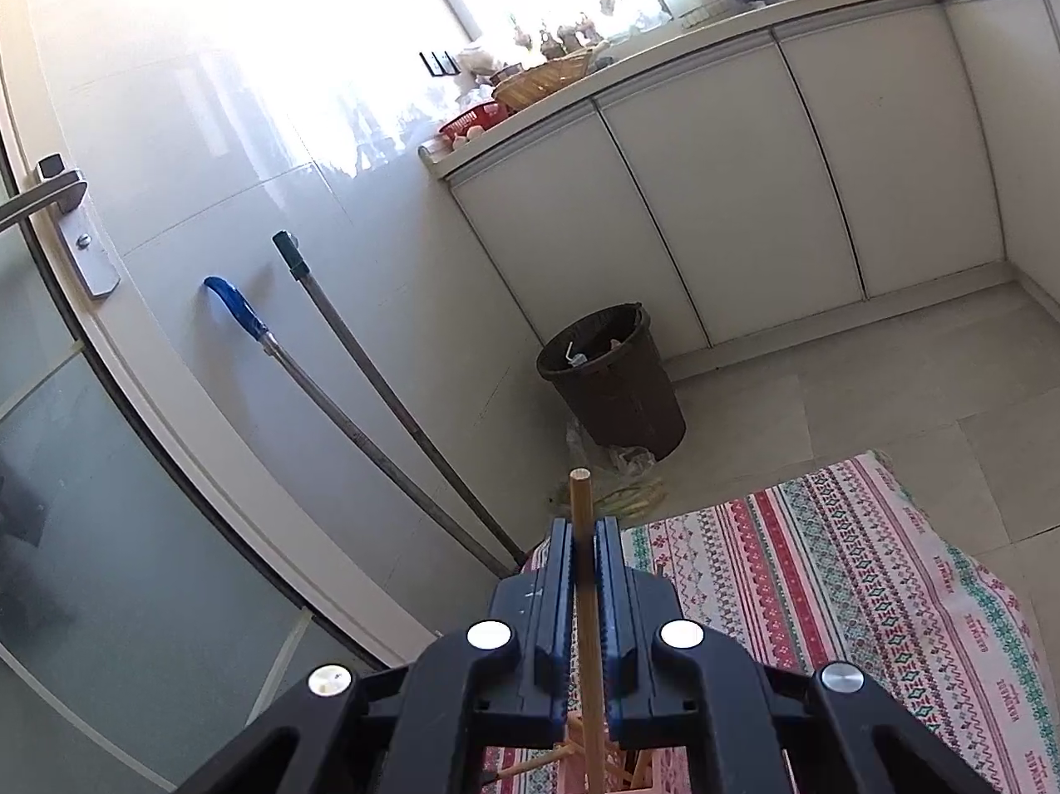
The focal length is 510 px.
the dark bin width (inches):
8.2
distance from the basket @ (532,84) to the pink lattice holder @ (670,789) (inches):
48.4
the patterned cloth depth from viewpoint (inches):
16.9
range to the basket @ (532,84) (inches):
38.5
